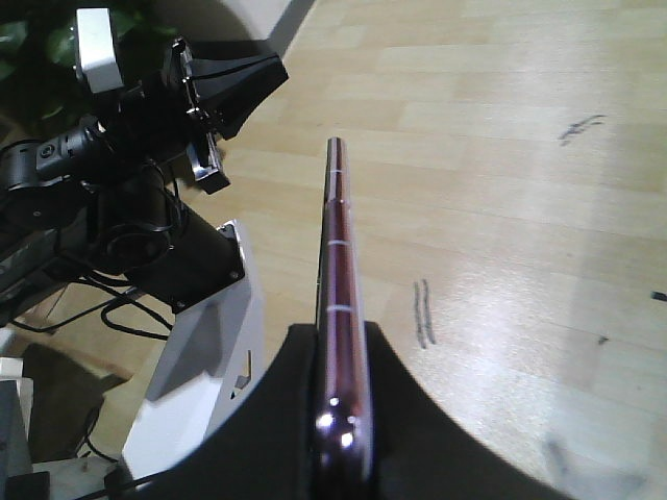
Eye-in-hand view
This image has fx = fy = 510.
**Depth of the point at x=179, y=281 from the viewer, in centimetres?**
About 63.9 cm

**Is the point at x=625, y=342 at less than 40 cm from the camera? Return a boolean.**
False

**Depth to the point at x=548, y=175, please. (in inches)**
About 46.8 in

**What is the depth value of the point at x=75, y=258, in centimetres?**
About 47.1 cm

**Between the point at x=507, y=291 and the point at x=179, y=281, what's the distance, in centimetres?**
About 72.7 cm

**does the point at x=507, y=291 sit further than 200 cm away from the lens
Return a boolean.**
False

